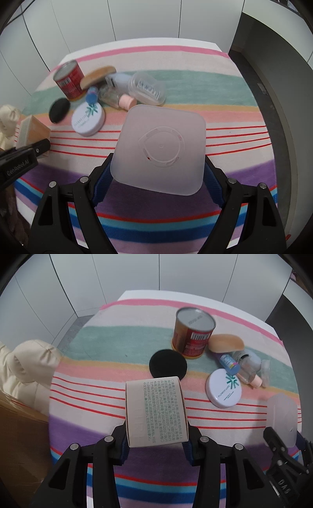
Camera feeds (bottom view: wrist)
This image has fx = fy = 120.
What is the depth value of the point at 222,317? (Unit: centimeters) Around 22.5 cm.
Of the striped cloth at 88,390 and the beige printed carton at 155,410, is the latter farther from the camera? No.
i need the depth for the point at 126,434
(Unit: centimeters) The depth is 8.4 cm.
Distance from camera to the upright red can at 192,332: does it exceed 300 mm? No.
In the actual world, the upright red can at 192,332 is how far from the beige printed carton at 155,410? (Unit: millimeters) ~105 mm
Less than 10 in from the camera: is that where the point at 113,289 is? No.
